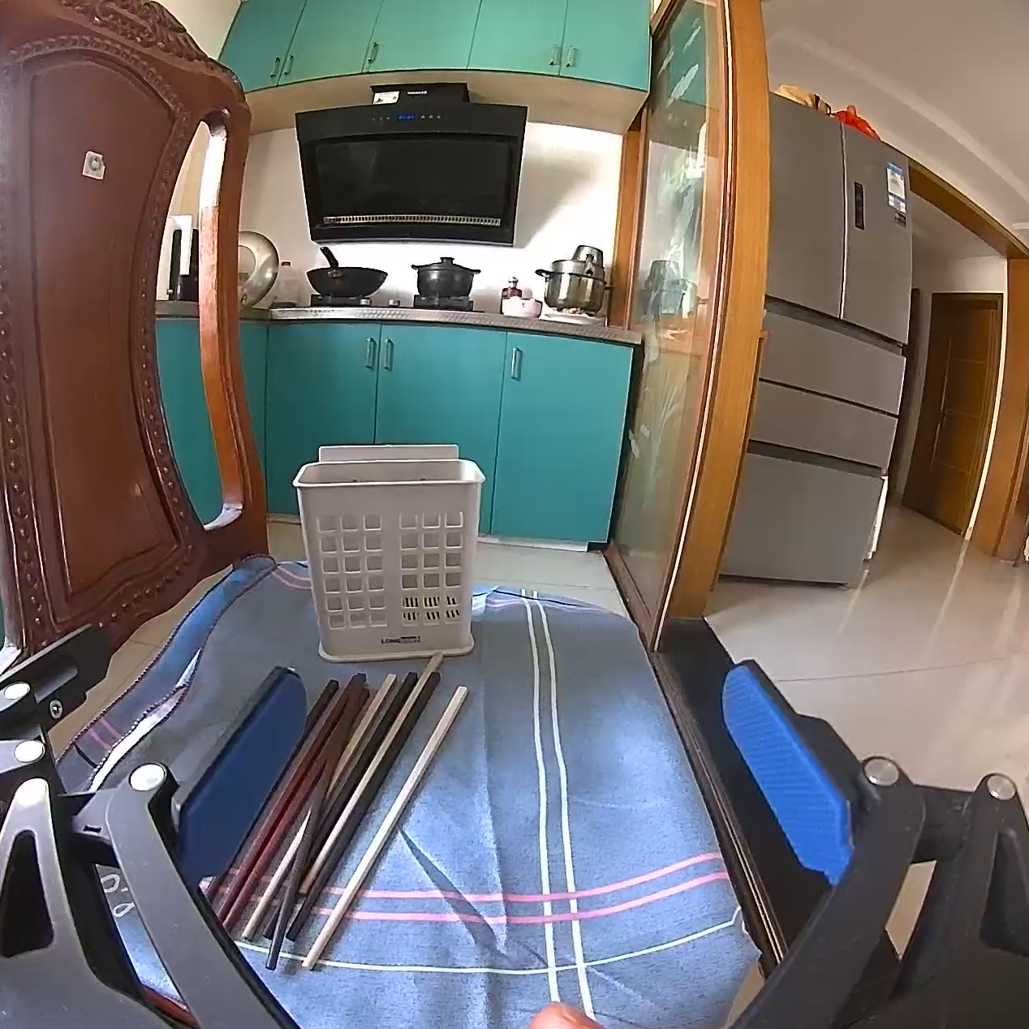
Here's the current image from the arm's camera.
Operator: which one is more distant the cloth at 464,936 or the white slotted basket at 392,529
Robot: white slotted basket
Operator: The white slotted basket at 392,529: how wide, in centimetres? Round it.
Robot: 13
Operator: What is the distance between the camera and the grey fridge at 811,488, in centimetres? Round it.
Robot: 156
